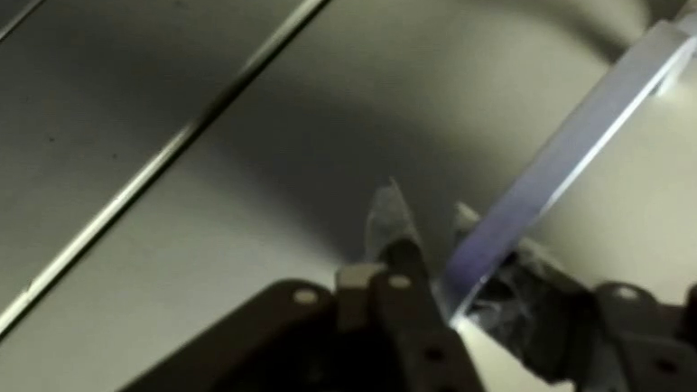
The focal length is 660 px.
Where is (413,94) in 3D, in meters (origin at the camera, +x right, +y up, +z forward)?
(0.019, 0.031, 0.201)

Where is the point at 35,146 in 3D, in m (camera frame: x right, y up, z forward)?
(-0.103, 0.016, 0.212)

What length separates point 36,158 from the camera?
0.688 feet

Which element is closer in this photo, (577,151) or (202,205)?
(577,151)

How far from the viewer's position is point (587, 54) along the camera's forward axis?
0.646 feet

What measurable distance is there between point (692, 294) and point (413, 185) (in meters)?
0.08

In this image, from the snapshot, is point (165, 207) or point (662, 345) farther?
point (165, 207)

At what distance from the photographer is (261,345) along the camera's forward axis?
10.5 cm

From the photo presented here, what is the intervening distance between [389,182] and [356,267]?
0.05 meters

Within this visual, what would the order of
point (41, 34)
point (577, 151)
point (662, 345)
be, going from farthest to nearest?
point (41, 34), point (577, 151), point (662, 345)

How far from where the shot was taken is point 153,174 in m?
0.20

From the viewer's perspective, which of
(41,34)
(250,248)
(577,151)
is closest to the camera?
(577,151)

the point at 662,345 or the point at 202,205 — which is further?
the point at 202,205

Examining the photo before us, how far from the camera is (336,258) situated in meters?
0.19

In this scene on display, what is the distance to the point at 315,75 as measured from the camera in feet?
0.68

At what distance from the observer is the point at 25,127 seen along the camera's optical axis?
8.47 inches

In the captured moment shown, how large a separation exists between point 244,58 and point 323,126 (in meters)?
0.04

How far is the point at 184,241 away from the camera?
19.4 centimetres

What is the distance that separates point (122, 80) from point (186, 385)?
0.488ft

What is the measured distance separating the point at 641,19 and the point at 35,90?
0.19 metres

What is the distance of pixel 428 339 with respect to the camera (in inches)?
4.04

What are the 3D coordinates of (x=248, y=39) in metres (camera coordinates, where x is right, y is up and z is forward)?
(-0.033, 0.051, 0.215)

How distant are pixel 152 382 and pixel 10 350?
0.12 m
